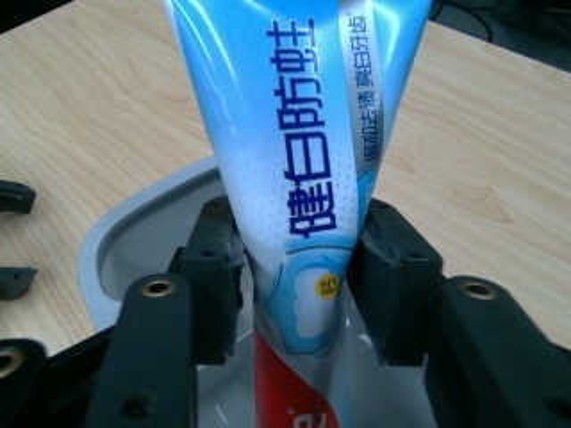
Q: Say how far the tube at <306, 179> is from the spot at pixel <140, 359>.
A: 3.8 centimeters
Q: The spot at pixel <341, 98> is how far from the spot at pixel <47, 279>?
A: 24.3 centimeters
